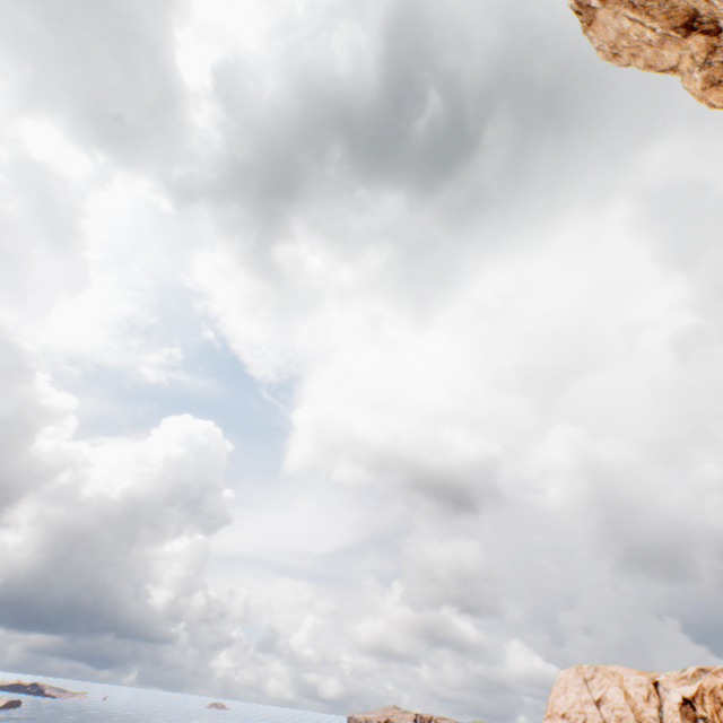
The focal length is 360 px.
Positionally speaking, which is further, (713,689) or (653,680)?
(653,680)

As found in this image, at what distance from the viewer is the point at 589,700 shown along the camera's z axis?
70312mm

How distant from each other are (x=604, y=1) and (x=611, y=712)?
101169 mm

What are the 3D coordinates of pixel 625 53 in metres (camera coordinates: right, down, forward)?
(12.78, -14.92, 17.52)

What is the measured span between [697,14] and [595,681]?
10319 centimetres

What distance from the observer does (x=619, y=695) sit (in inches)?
2650

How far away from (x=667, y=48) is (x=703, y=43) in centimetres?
175

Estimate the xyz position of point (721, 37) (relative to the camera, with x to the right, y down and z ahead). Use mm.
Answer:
(13289, -11954, 13352)

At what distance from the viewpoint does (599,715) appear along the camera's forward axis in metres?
67.6

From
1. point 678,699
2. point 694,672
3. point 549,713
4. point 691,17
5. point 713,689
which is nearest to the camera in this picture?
point 691,17

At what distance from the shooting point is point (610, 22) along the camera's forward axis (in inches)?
654

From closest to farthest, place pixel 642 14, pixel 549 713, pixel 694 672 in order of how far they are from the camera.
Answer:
pixel 642 14, pixel 694 672, pixel 549 713

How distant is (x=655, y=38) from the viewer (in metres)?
15.1

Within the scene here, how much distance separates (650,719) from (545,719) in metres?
21.6

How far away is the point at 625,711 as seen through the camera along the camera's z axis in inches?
2547

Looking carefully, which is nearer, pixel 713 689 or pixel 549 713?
pixel 713 689

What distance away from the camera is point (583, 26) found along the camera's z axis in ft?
59.1

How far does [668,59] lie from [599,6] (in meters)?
4.16

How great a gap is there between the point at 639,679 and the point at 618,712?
24.3 feet

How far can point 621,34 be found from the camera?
16.5 m

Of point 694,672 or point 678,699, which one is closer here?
point 678,699

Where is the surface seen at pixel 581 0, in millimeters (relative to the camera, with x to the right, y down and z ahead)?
(9697, -15928, 15953)

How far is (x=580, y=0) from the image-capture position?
1597 centimetres
